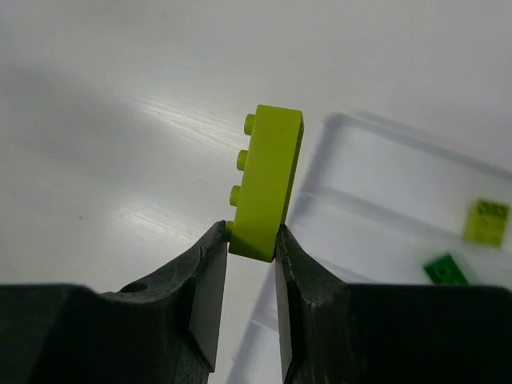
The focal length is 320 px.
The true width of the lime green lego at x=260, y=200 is 21 mm.
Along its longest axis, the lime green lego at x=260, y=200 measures 63 mm.
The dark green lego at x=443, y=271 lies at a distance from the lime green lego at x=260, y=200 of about 293 mm.
